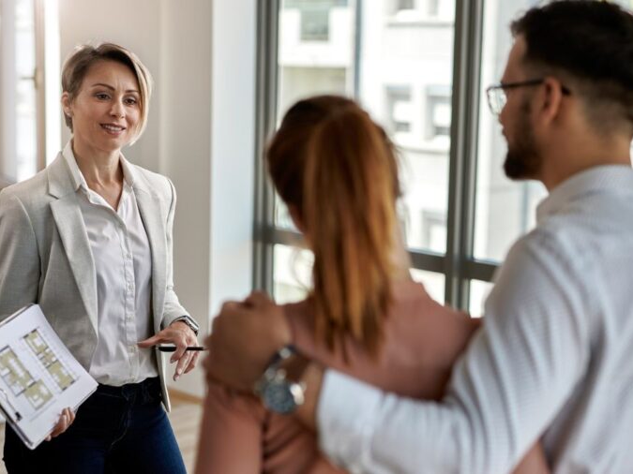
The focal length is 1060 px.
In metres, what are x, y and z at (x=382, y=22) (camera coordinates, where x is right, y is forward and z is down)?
(0.31, 4.94, -1.00)

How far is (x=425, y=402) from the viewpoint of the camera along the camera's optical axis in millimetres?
1215

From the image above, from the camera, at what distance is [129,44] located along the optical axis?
5.53 metres

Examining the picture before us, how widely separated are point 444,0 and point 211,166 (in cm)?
145

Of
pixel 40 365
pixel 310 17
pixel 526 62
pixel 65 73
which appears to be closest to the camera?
pixel 526 62

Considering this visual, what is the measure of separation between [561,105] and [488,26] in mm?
3143

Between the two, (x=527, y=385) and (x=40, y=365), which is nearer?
(x=527, y=385)

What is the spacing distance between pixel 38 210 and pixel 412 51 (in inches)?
104

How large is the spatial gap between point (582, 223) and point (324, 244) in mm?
339

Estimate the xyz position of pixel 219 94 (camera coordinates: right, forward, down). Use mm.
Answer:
(-483, 5275, -715)

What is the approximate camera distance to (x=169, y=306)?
2.78 meters

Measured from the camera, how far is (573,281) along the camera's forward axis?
124cm

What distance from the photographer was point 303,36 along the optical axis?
5.31m

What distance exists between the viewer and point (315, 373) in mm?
1187

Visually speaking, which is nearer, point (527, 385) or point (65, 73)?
point (527, 385)

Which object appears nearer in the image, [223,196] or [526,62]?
[526,62]

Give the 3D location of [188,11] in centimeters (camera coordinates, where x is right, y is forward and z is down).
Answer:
(-65, 530, -113)

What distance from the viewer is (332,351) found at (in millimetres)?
1239

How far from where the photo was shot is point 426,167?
4793 mm

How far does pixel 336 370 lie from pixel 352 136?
0.90 feet

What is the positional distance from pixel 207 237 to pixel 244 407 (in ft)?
13.6

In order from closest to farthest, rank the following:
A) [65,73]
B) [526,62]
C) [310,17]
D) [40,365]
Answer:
[526,62] → [40,365] → [65,73] → [310,17]

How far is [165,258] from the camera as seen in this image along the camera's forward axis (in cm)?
278
